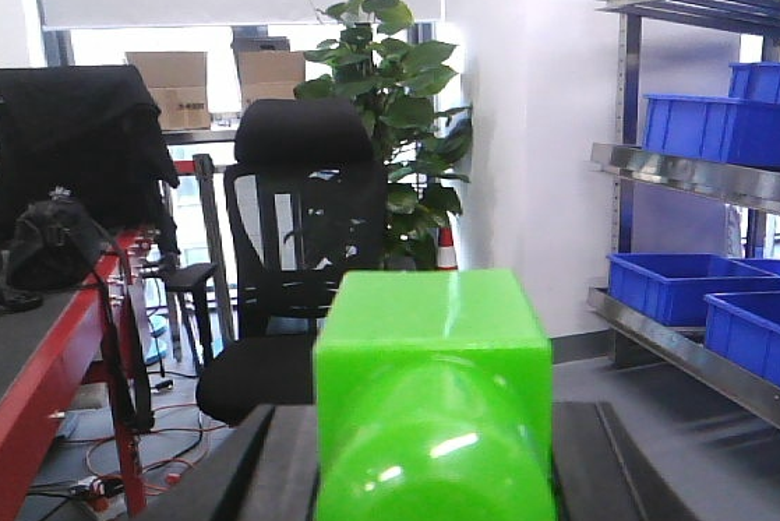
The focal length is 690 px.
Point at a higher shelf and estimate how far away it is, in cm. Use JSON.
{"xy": [702, 171], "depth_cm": 182.8}
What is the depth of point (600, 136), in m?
2.386
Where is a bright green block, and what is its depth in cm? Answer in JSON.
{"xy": [434, 439], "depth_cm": 7.6}
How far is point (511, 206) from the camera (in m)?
2.465
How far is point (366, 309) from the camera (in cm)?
9.9
